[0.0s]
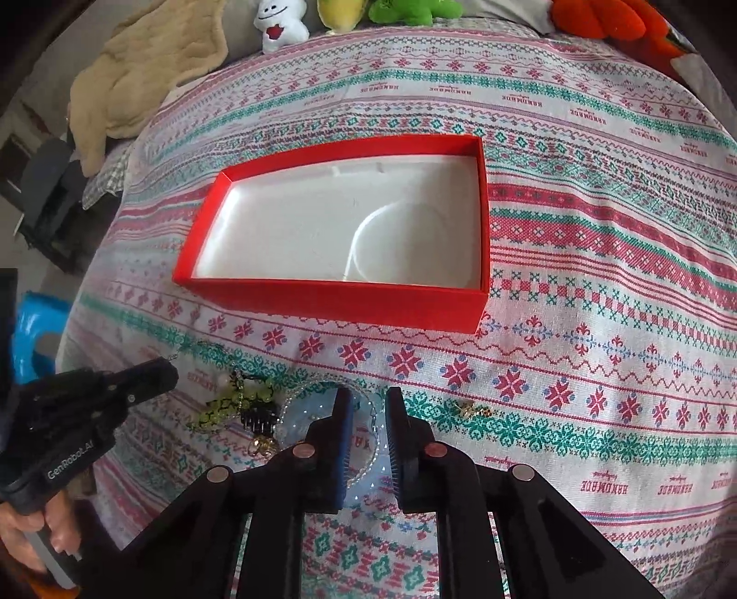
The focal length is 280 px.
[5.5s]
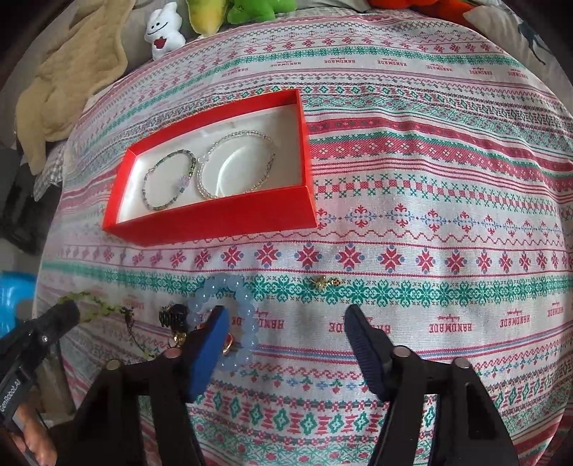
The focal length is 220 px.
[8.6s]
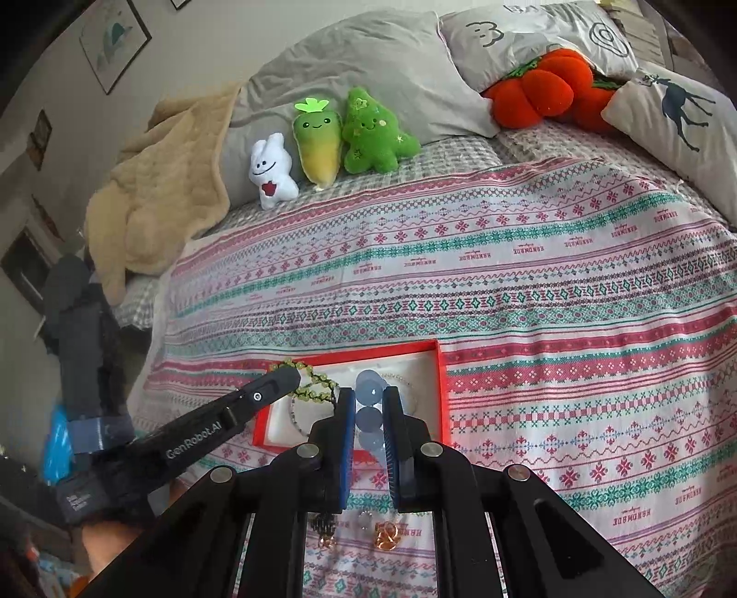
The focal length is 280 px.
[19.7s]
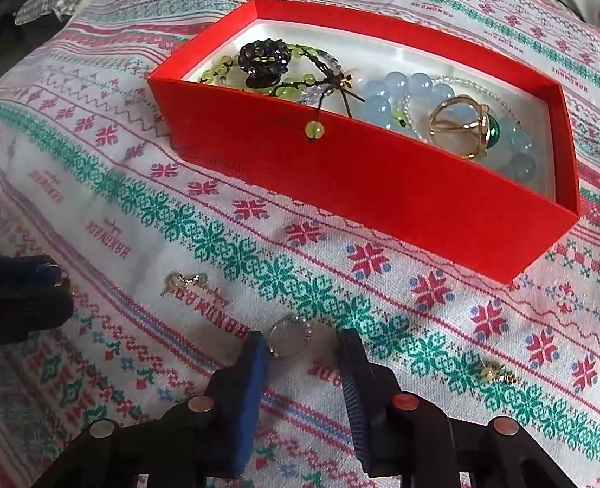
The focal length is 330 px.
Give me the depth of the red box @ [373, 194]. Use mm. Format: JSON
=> {"estimate_mm": 125}
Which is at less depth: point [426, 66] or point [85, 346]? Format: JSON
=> {"estimate": "point [85, 346]"}
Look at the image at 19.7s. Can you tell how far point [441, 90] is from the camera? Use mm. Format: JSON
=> {"estimate_mm": 129}
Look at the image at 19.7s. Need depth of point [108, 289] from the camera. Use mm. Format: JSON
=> {"estimate_mm": 133}
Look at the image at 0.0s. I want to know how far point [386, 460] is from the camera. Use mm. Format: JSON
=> {"estimate_mm": 136}
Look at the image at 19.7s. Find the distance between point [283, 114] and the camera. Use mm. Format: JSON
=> {"estimate_mm": 111}
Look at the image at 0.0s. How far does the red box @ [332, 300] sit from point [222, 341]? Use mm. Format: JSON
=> {"estimate_mm": 107}
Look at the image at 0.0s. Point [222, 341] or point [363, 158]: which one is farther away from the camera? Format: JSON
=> {"estimate": "point [222, 341]"}
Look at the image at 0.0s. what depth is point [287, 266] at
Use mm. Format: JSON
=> {"estimate_mm": 149}
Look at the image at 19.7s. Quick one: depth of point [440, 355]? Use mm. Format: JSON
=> {"estimate_mm": 114}
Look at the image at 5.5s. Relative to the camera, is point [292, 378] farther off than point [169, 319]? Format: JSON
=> {"estimate": false}
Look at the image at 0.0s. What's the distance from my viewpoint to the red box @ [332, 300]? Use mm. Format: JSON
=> {"estimate_mm": 131}
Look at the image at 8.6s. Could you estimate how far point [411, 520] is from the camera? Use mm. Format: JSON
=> {"estimate_mm": 200}
